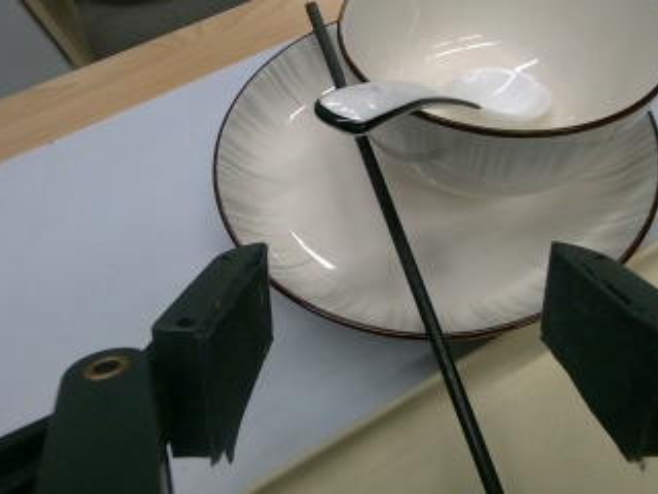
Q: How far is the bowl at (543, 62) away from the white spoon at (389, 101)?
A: 4.2 inches.
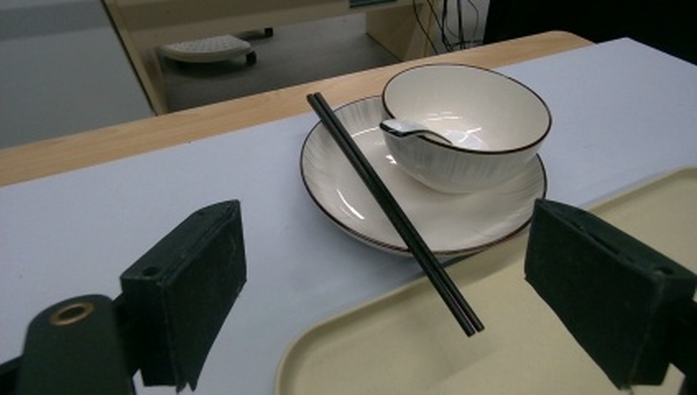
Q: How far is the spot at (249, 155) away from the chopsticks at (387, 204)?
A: 6.0 inches.
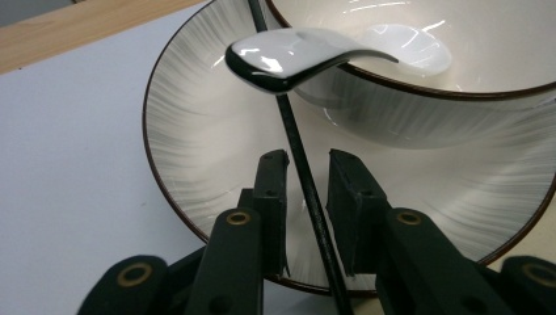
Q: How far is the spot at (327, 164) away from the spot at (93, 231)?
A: 4.6 inches.
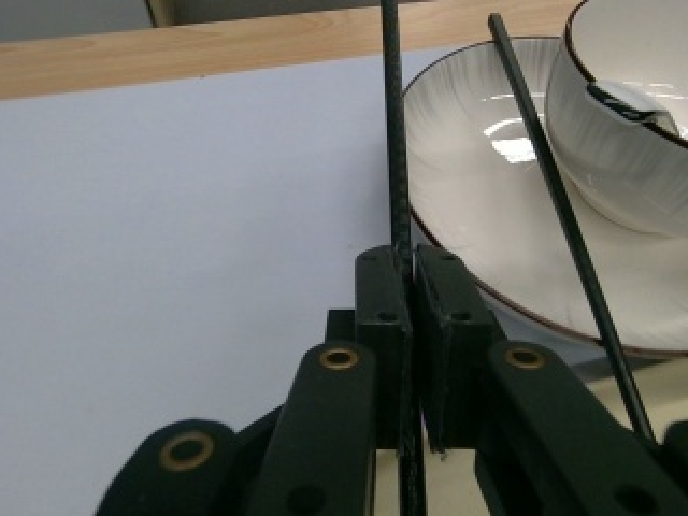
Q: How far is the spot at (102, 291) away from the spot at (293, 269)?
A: 3.0 inches.
